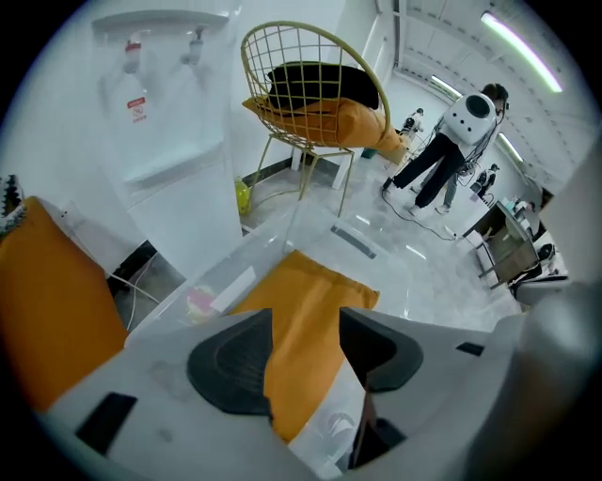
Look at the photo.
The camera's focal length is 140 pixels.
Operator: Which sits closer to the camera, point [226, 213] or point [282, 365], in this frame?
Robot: point [282, 365]
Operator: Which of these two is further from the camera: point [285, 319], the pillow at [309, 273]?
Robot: pillow at [309, 273]
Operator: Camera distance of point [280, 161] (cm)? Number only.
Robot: 102
